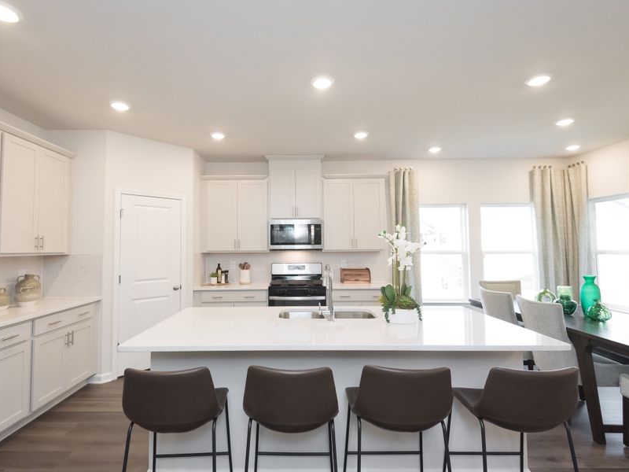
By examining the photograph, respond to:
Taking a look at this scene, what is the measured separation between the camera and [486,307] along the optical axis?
348 cm

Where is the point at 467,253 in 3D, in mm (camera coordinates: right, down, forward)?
(2242, 261, 5138)

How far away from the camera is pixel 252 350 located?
1.74m

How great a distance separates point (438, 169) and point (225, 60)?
3.72 meters

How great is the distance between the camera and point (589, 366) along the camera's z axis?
2.54 meters

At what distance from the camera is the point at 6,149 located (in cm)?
267

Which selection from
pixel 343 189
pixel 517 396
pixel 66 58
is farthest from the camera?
pixel 343 189

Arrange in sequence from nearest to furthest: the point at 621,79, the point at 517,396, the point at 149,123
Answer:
the point at 517,396, the point at 621,79, the point at 149,123

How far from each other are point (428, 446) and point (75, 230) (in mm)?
3784

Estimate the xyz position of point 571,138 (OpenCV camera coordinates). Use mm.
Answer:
(3058, -1170, 4226)

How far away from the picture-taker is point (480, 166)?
515 centimetres

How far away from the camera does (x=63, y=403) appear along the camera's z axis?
302cm

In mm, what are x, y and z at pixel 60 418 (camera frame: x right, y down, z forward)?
(-2115, 1516, 2744)

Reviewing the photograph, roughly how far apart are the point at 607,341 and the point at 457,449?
126 centimetres

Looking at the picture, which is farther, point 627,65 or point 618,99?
point 618,99

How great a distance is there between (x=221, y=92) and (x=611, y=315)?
3750 mm

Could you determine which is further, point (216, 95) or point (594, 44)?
point (216, 95)

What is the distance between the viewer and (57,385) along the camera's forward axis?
2861 millimetres

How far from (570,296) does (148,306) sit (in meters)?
4.27

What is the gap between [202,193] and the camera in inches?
184

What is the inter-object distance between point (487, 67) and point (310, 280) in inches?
125

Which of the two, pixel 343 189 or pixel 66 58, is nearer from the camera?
pixel 66 58

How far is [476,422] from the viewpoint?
6.71ft
